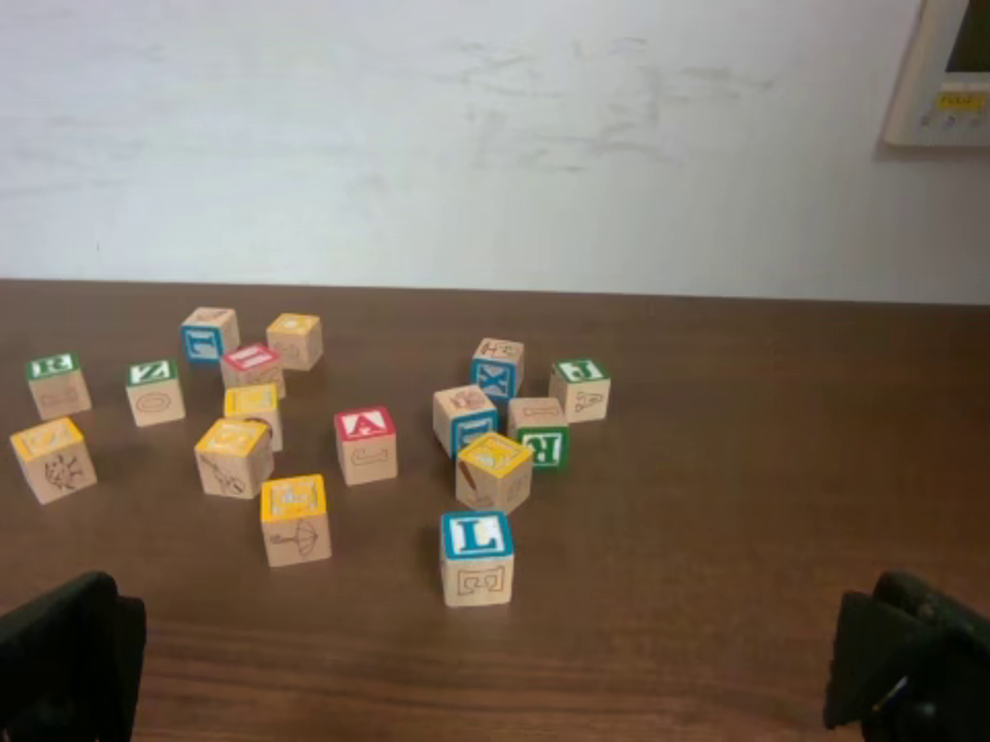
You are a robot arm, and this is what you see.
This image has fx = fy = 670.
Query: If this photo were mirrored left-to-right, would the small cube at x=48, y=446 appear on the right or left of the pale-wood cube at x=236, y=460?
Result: right
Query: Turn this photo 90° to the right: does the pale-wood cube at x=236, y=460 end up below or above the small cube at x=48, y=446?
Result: below
